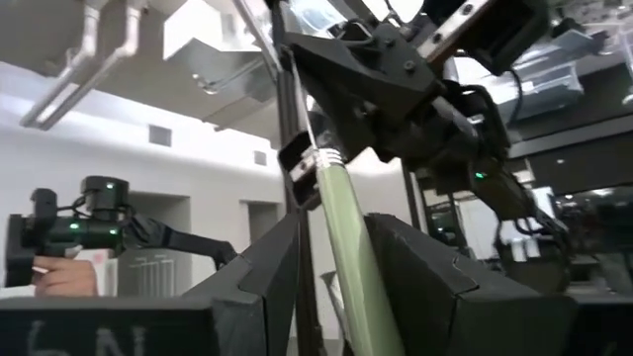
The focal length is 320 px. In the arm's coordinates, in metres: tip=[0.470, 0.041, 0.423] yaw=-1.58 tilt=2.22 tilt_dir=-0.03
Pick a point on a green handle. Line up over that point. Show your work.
Green handle: pixel (345, 246)
Spot straight below the gripper: (344, 229)
Offset right in the picture ≈ -0.001 m
Offset up in the picture ≈ -0.007 m
Picture right, in the arm's axes = (cos(yaw), sin(yaw)) = (cos(-1.58), sin(-1.58)) = (-0.009, -1.000)
Picture up, in the arm's axes = (-sin(yaw), cos(yaw)) = (1.000, -0.009)
Move = offset right × picture right + offset up × picture up = -0.001 × (-0.009, -1.000) + (-0.007) × (1.000, -0.009) = (-0.007, 0.001) m
Target = tip + move = (0.470, 0.041) + (-0.007, 0.001) = (0.463, 0.042) m
Distance to move = √((-0.007)² + 0.001²) = 0.007 m
Lined up before moving (within 0.02 m)? 0.007 < 0.02, so yes
